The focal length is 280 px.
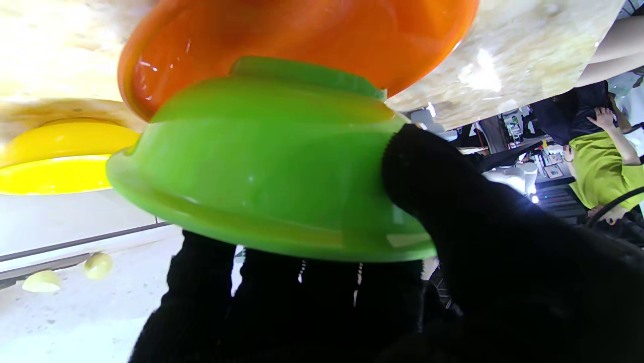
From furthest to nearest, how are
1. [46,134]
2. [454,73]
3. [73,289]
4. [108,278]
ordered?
[108,278], [73,289], [454,73], [46,134]

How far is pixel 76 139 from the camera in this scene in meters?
0.213

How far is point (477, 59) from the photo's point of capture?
32.1 centimetres

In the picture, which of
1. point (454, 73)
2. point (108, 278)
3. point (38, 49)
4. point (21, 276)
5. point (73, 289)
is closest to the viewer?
point (38, 49)

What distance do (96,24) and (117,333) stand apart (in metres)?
0.530

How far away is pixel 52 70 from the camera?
6.92 inches

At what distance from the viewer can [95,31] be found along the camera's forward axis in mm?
154

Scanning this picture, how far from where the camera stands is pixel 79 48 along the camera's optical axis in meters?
0.163

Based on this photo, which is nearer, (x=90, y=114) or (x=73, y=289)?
(x=90, y=114)

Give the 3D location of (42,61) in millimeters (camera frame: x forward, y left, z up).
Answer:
(166, 165, 73)

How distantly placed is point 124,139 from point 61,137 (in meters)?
0.042

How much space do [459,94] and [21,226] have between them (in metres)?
0.714

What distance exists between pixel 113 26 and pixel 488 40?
326 millimetres

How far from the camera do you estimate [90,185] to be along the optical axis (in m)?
0.309

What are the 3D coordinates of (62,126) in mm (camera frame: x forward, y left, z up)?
(220, 201, 43)

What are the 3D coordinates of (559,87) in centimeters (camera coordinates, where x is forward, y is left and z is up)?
(55.3, -50.8, 18.9)

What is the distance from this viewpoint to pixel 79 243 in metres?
0.461

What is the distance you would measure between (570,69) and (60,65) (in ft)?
2.138

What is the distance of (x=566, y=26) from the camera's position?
28.7cm

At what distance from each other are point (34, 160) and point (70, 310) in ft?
1.219

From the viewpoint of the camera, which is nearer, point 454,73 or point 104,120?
point 104,120

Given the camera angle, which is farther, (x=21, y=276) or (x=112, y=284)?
(x=112, y=284)

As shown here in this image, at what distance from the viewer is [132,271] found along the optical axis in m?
0.519
